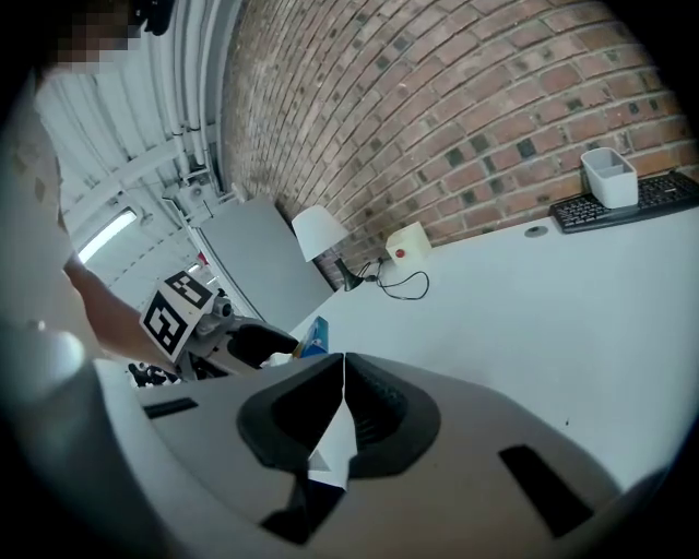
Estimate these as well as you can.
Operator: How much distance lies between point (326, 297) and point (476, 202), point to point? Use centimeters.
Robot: 101cm
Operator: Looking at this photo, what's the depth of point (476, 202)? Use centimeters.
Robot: 37cm
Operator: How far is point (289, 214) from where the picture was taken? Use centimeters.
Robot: 111cm
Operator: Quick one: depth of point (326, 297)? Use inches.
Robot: 46in
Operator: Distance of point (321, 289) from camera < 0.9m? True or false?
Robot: False
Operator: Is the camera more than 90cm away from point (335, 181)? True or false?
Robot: False
